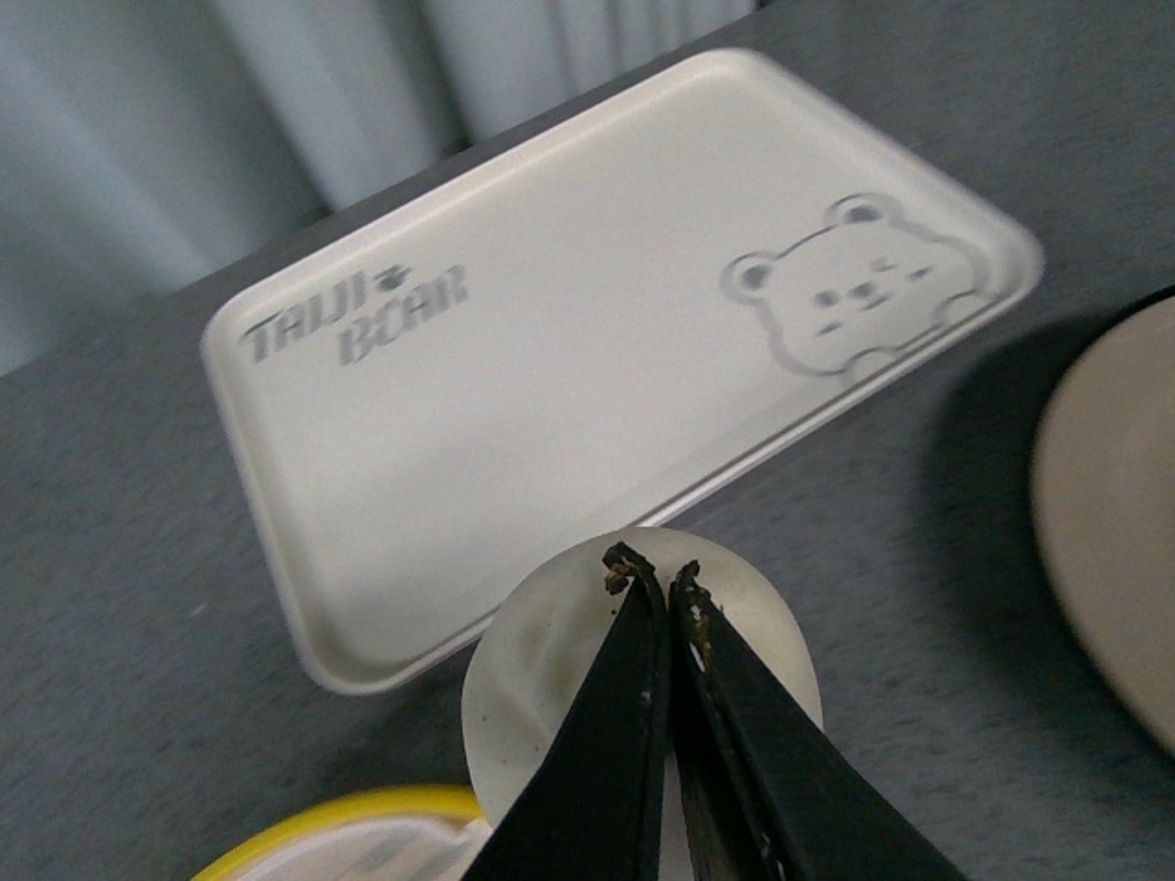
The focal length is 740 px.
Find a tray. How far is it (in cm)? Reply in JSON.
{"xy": [516, 371], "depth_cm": 37.9}
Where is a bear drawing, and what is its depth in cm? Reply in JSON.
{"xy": [867, 289], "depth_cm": 36.2}
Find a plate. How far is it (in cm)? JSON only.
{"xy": [1104, 463], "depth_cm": 26.0}
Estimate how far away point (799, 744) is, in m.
0.069
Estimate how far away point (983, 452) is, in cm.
30.5
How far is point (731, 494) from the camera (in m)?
0.315
